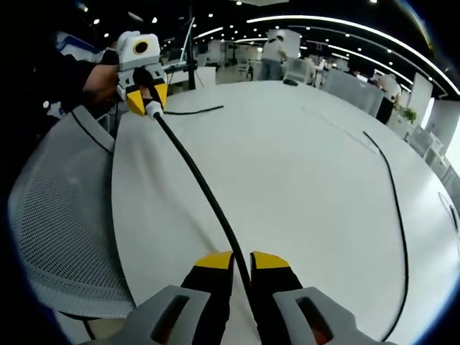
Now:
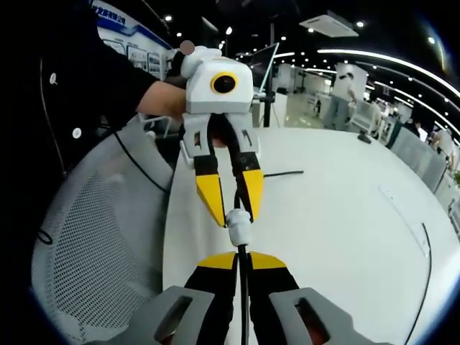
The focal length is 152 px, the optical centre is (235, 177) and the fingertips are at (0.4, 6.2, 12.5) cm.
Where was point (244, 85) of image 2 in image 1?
[153, 45]
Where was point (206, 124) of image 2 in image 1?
[129, 74]
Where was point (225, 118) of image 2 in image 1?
[144, 69]
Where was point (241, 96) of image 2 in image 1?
[152, 52]
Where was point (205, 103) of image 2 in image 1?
[130, 62]
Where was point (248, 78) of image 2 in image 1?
[153, 41]
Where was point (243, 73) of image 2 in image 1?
[152, 38]
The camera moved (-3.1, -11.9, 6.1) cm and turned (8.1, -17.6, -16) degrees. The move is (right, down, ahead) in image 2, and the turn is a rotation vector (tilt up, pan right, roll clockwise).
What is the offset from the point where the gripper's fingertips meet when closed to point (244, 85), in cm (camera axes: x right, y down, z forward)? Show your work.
Same point in image 1: (153, 45)
Lens distortion: too large to triangulate
Depth by eye ≈ 14.2 cm
Right of the camera ≈ 0.9 cm
Down from the camera ≈ -10.0 cm
From the fingertips = (right, down, depth) - fingertips = (0.9, -10.0, 14.2) - (0.4, 6.2, 12.5) = (0.5, -16.2, 1.7) cm
Between the fingers? no
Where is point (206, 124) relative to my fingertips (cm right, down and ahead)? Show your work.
Same point in image 1: (129, 74)
Lens distortion: too large to triangulate
Depth by eye ≈ 16.2 cm
Right of the camera ≈ -3.3 cm
Down from the camera ≈ -6.0 cm
From the fingertips = (right, down, depth) - fingertips = (-3.3, -6.0, 16.2) - (0.4, 6.2, 12.5) = (-3.7, -12.2, 3.7) cm
Between the fingers? no
